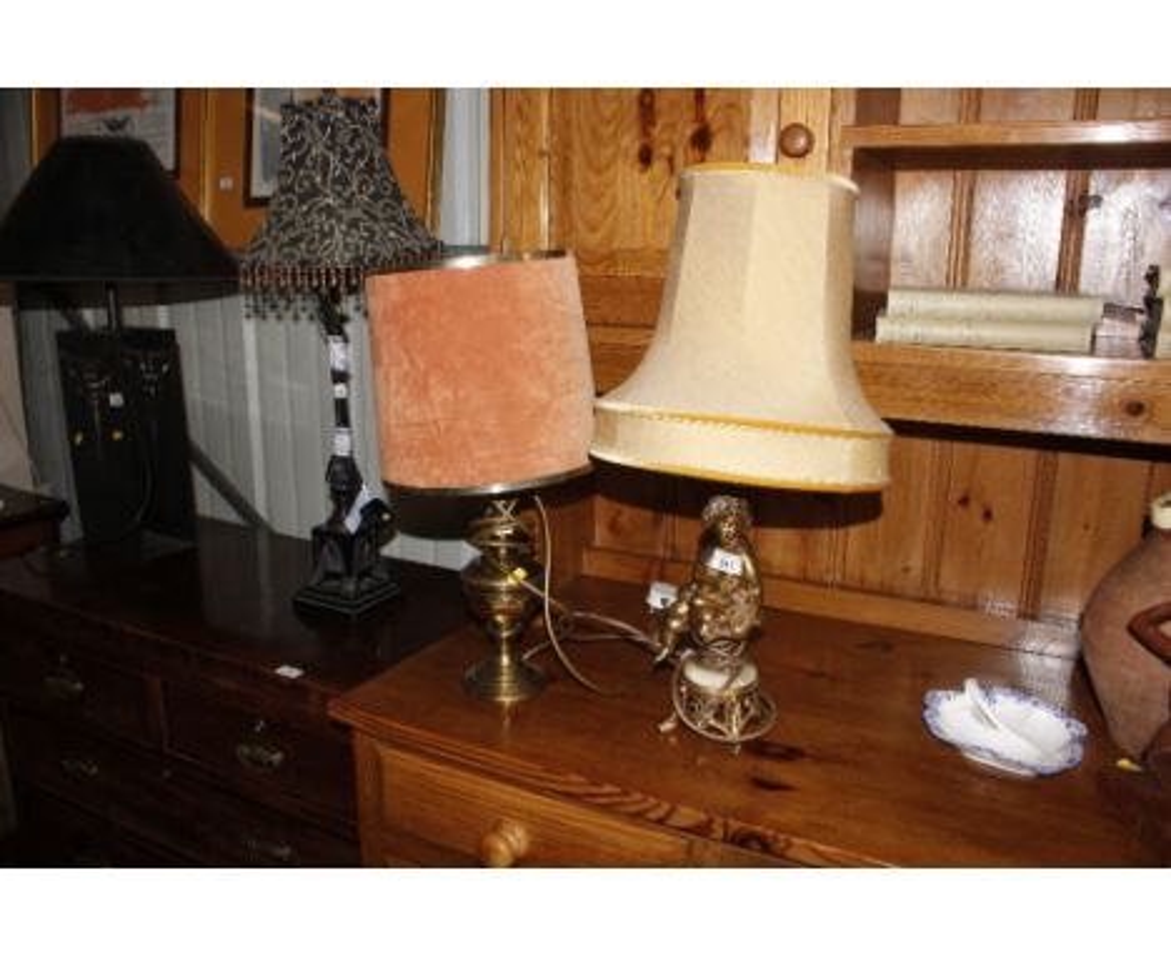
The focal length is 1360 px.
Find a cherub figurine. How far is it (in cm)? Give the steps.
Pixel: (716, 586)
Edge pixels: (701, 649), (739, 499)
Size in pixels = √((739 − 701)² + (649 − 499)²) = 155 px
True size ≈ 18.0 cm
Distance = focal length × true size ÷ size in pixels = 1360 × 18.0 ÷ 155 = 157.9 cm
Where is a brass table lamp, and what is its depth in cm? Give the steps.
Pixel: (746, 404)
Edge pixels: (706, 734), (771, 168)
Size in pixels = √((771 − 706)² + (734 − 168)²) = 570 px
True size ≈ 58.4 cm
Distance = focal length × true size ÷ size in pixels = 1360 × 58.4 ÷ 570 = 139.3 cm
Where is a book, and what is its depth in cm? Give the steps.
Pixel: (994, 304)
Edge pixels: (887, 299), (1102, 309)
Size in pixels = √((1102 − 887)² + (309 − 299)²) = 215 px
True size ≈ 25.4 cm
Distance = focal length × true size ÷ size in pixels = 1360 × 25.4 ÷ 215 = 160.7 cm
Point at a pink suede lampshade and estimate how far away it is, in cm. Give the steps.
Pixel: (481, 374)
Edge pixels: (476, 259), (486, 489)
Size in pixels = √((486 − 476)² + (489 − 259)²) = 230 px
True size ≈ 25.8 cm
Distance = focal length × true size ÷ size in pixels = 1360 × 25.8 ÷ 230 = 152.6 cm
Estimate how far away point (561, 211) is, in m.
1.781
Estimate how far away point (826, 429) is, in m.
1.362
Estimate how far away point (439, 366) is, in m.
1.510
